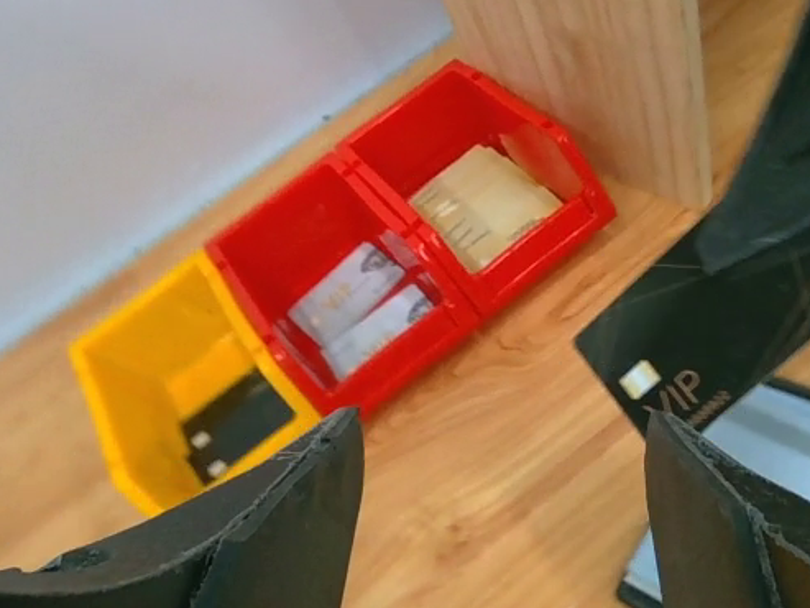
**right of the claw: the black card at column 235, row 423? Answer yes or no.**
No

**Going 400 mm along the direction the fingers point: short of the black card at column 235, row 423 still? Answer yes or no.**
No

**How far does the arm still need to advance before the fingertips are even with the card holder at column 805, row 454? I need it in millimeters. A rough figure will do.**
116

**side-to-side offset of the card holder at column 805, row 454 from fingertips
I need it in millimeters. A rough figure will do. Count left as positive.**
-163

